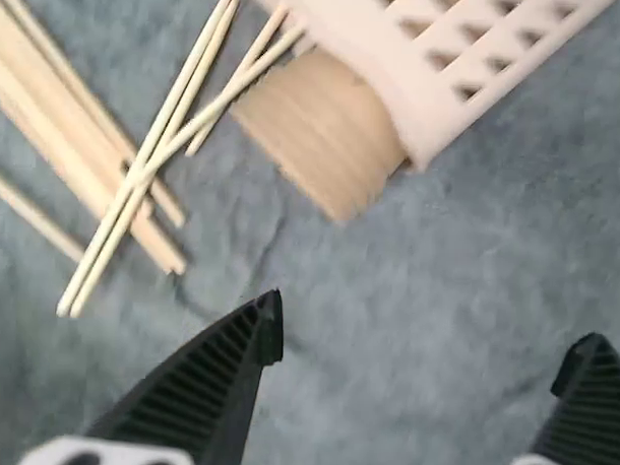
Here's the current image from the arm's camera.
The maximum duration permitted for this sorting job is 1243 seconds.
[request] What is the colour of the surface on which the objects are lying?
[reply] The surface is grey.
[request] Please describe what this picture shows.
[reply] The picture shows several thin sticks, a bundle of tan strands or sticks and a pale object with holes on a mottled surface, with dark ridged gripper fingers at the lower edge.
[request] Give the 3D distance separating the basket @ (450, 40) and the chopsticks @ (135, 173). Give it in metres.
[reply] About 0.169 m.
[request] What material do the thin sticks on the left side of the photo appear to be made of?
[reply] The thin sticks appear to be made of wood or bamboo.
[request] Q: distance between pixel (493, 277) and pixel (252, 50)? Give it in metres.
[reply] About 0.180 m.
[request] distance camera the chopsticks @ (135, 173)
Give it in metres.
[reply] About 0.247 m.
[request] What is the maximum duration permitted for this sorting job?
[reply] The maximum permitted duration is 1243 seconds.
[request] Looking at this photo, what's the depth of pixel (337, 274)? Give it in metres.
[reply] About 0.256 m.
